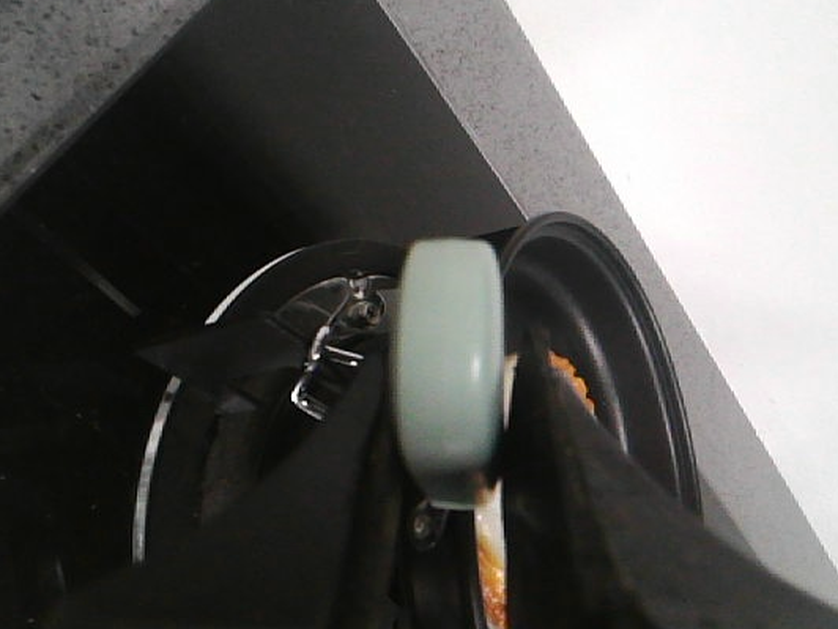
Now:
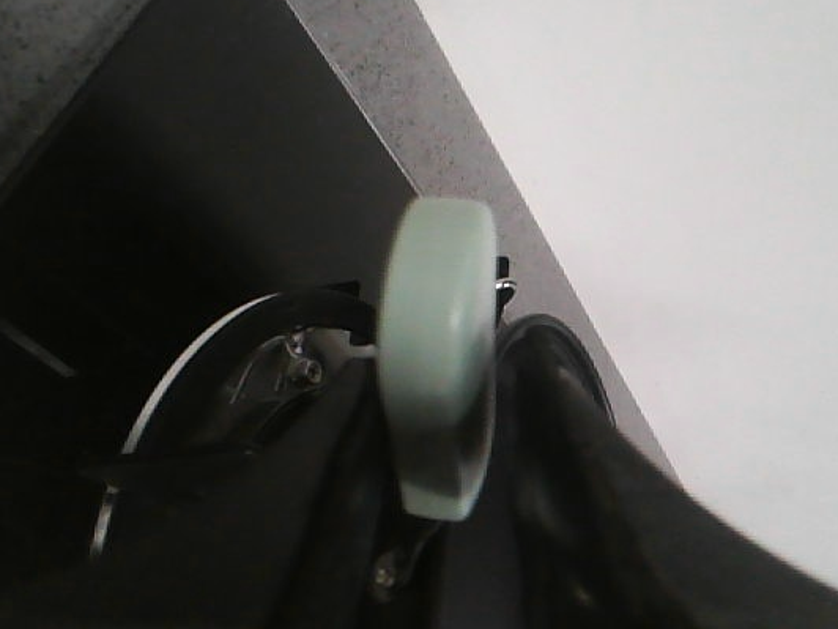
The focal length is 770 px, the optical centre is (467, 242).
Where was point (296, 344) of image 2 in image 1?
[358, 288]
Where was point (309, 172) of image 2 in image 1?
[382, 139]
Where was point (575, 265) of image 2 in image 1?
[674, 266]
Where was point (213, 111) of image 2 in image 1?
[290, 74]
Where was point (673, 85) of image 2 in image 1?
[763, 68]
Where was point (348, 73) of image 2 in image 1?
[428, 55]
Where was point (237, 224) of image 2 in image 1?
[307, 176]
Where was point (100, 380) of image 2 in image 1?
[170, 290]
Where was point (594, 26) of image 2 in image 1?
[677, 9]
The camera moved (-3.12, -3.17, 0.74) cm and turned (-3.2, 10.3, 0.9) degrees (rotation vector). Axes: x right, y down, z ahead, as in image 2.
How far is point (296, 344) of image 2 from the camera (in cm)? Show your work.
Same point in image 1: (358, 288)
Lens distortion: small
Without the rotation = (358, 288) rotated by (3.2, -10.3, -0.9) degrees = (212, 249)
Parallax in y = 249 − 344 = -95 px
Pixels from centre = 249 − 242 = 7 px
Depth = (focal length × move down − pixels from centre × move ahead) / parallax = (770 × (-3.17) − 7 × 0.74) / (-95) = (-2440.9 − 5.18) / (-95) = -2446.08 / (-95) = 25.7 cm
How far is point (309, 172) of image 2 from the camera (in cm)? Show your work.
Same point in image 1: (382, 139)
Lens distortion: small
Without the rotation = (382, 139) rotated by (3.2, -10.3, -0.9) degrees = (234, 93)
Parallax in y = 93 − 172 = -79 px
Pixels from centre = 93 − 242 = -149 px
Depth = (focal length × move down − pixels from centre × move ahead) / parallax = (770 × (-3.17) − (-149) × 0.74) / (-79) = (-2440.9 − (-110.26)) / (-79) = -2330.64 / (-79) = 29.5 cm
